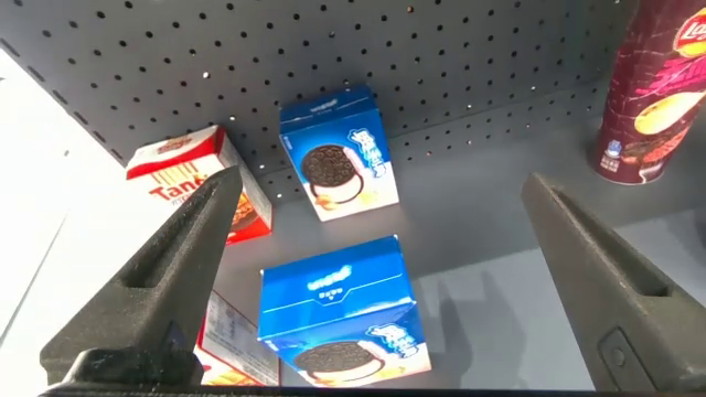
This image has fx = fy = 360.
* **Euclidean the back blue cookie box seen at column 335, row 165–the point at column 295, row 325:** 21.0cm
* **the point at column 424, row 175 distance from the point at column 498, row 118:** 11.1cm
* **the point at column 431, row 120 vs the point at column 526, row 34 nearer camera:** The point at column 526, row 34
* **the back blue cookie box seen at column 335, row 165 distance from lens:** 38.7cm
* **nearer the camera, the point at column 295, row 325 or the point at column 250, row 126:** The point at column 295, row 325
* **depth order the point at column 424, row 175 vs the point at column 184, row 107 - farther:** The point at column 424, row 175
